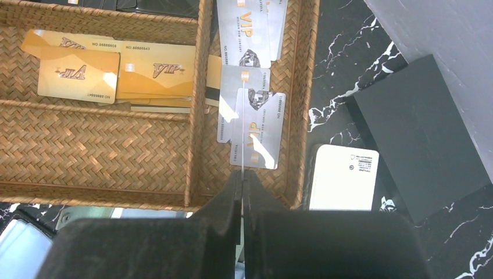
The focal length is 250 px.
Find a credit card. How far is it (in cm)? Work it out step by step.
Position in the image: (265, 103)
Edge pixels: (234, 126), (281, 131)
Size in the image = sqrt((281 - 234)**2 + (131 - 126)**2) = 47 px
Physical size ~ 5.2 cm
Depth = focal length * physical size / size in the image = 250 * 5.2 / 47 = 27.7 cm
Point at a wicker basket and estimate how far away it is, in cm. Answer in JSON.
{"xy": [88, 155], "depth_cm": 27.5}
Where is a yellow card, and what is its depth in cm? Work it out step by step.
Position in the image: (77, 71)
Edge pixels: (39, 70), (116, 78)
Size in the image = sqrt((116 - 39)**2 + (78 - 70)**2) = 77 px
Physical size ~ 8.4 cm
Depth = focal length * physical size / size in the image = 250 * 8.4 / 77 = 27.3 cm
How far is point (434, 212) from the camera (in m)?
0.276
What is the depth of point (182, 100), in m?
0.274
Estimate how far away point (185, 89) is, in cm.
27.0
